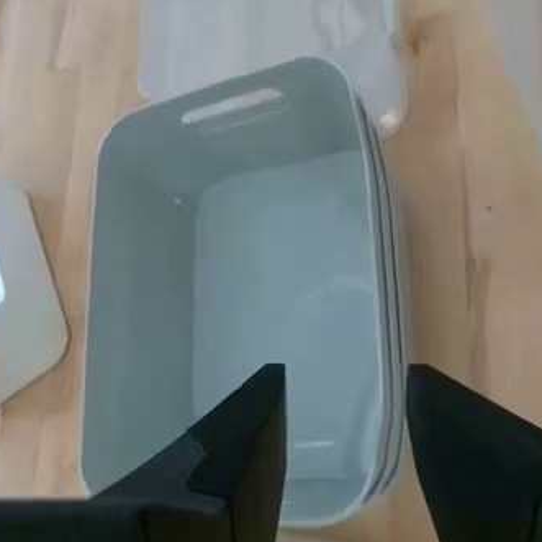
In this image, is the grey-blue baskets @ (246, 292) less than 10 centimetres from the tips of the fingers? no
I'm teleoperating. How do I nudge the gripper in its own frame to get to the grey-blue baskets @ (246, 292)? left 4.4 centimetres; down 5.5 centimetres; forward 21.4 centimetres
